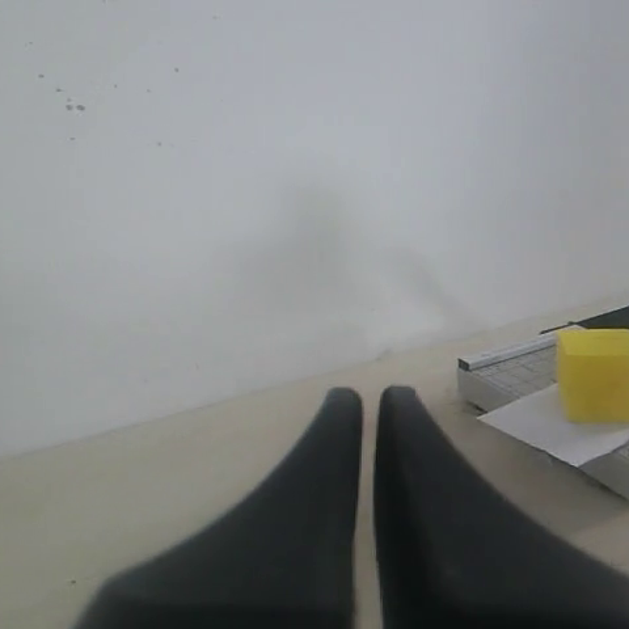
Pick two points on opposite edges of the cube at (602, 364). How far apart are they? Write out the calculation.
Real size: about 8.1 cm
Edge pixels: (602, 329), (602, 423)
Size in the image = 423 - 329 = 94 px
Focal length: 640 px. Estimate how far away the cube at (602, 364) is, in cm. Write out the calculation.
Distance from the camera = focal length * real size / size in the image = 640 * 8.1 / 94 = 55.1 cm
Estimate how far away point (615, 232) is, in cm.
91.8
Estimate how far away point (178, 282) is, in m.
0.653
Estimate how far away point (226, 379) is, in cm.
70.2
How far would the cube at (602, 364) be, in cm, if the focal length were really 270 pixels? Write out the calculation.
Distance from the camera = focal length * real size / size in the image = 270 * 8.1 / 94 = 23.3 cm
